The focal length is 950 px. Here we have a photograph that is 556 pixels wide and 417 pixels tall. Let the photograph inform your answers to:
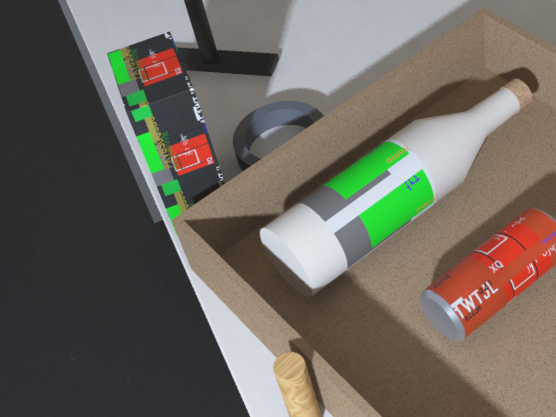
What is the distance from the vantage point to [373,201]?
85.1 centimetres

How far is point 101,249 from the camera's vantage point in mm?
1793

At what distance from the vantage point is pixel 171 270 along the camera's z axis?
1.73m

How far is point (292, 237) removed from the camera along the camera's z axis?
83.1 cm

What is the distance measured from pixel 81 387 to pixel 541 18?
0.96 metres

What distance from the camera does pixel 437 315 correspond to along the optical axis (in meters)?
0.81

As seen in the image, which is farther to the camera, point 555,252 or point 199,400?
point 199,400

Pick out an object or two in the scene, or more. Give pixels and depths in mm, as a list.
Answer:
- bottle (383, 192): 855 mm
- can (492, 275): 797 mm
- box (167, 122): 855 mm

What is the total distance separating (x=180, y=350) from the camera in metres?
1.61

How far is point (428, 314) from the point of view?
32.28 inches

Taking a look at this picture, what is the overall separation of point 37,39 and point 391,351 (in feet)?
5.52

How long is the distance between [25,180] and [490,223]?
4.210 ft

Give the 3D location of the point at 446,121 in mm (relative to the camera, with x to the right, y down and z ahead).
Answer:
(158, -82, 898)

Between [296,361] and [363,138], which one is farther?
[363,138]

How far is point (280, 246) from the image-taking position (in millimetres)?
846

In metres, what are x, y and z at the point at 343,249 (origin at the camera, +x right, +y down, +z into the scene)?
(0.058, 0.036, 0.842)

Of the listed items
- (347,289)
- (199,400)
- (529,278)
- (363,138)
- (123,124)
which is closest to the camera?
(529,278)

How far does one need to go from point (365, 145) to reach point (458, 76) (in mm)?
132
